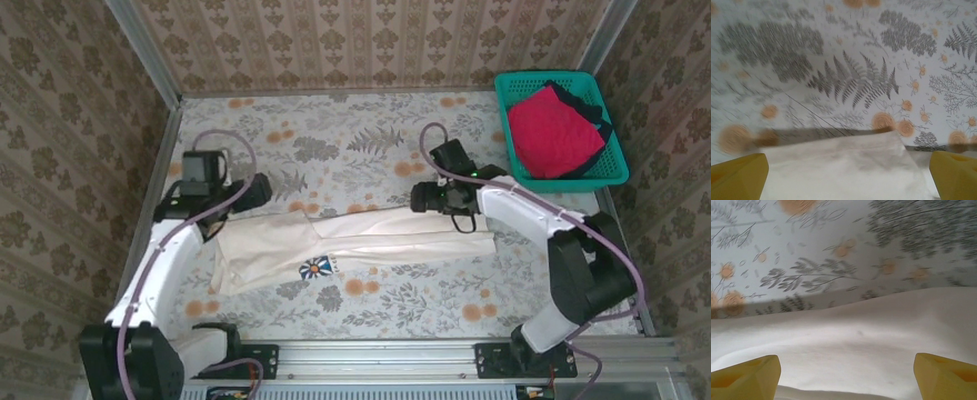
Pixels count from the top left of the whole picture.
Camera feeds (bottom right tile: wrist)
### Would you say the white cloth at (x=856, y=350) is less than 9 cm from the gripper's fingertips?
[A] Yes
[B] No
A

